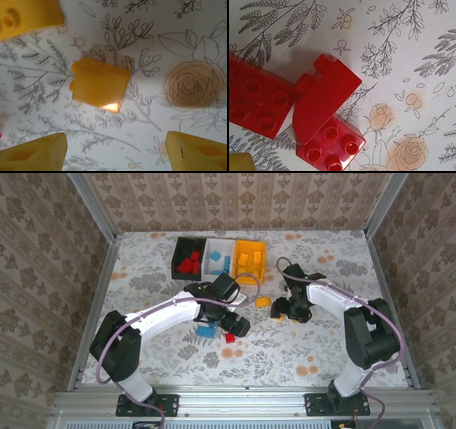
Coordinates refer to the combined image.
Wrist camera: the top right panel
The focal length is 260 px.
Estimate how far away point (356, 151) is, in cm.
15.9
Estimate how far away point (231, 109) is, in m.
0.140
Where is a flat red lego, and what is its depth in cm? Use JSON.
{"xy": [243, 96], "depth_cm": 14.2}
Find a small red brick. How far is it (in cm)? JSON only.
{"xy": [331, 146], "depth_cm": 15.7}
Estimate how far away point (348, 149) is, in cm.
15.9
